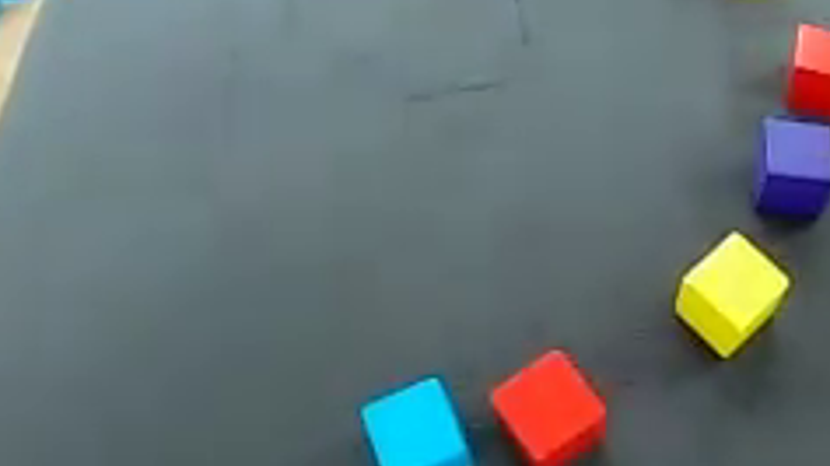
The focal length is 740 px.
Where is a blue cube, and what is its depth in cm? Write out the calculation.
Location: (415, 436)
Edges: (372, 457), (460, 422)
Span in pixels = sqrt((460 - 372)^2 + (457 - 422)^2) = 95 px
Real span: about 3.3 cm
Distance from the camera = focal length * real span / span in pixels = 740 * 3.3 / 95 = 25.7 cm
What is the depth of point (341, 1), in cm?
40.9
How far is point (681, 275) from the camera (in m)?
0.300
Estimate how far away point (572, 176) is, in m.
0.329
